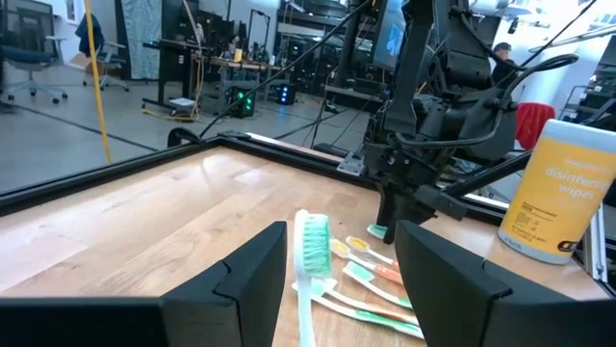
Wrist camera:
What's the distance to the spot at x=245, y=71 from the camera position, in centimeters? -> 533.5 cm
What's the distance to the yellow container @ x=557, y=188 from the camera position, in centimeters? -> 46.0 cm
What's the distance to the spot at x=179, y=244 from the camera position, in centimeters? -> 35.4 cm
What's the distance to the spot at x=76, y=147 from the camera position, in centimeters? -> 271.5 cm
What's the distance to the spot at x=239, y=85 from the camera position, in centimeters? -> 510.9 cm
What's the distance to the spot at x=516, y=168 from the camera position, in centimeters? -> 56.1 cm
